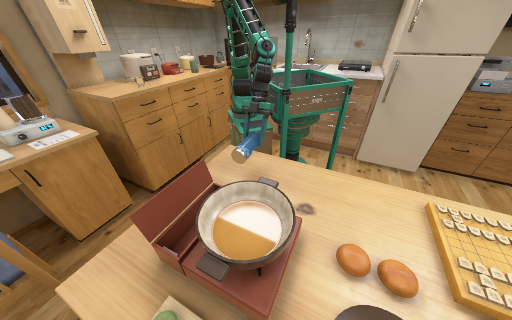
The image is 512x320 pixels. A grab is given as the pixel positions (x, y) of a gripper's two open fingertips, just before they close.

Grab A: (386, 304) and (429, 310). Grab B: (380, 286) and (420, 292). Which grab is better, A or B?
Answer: B

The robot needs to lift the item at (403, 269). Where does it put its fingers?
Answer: [[378, 283], [420, 291]]

